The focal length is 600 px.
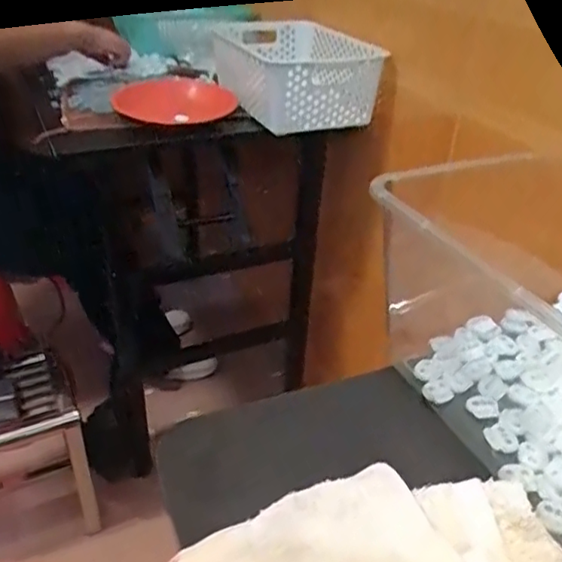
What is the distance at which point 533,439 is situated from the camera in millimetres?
394

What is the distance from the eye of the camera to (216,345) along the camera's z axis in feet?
4.30

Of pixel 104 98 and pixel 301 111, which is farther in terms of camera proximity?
pixel 104 98

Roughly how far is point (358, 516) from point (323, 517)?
0.02m

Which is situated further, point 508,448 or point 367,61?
point 367,61

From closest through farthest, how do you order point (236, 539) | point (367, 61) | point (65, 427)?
point (236, 539) < point (367, 61) < point (65, 427)

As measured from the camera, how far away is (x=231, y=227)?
1.19 metres

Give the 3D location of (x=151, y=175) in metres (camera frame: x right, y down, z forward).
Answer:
(-0.212, -0.171, 0.971)

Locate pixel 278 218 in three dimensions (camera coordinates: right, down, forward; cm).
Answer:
(-0.5, -12.4, 118.0)

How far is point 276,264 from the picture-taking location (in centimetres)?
126.9

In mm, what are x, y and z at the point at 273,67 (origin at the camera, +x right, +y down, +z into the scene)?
(-11, -315, 880)

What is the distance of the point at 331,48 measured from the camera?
1.12 meters

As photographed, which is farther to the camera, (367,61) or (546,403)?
(367,61)

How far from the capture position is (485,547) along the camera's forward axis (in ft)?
1.03

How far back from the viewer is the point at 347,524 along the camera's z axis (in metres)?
0.32

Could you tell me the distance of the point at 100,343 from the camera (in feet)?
3.97

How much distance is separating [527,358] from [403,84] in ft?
2.00

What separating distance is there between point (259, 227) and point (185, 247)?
16.1 centimetres

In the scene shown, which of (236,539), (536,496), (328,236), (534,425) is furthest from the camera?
(328,236)

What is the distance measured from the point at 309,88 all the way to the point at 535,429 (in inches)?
26.21

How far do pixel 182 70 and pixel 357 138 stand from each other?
0.54 meters

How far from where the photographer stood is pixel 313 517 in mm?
327

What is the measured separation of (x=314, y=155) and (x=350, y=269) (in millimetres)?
317
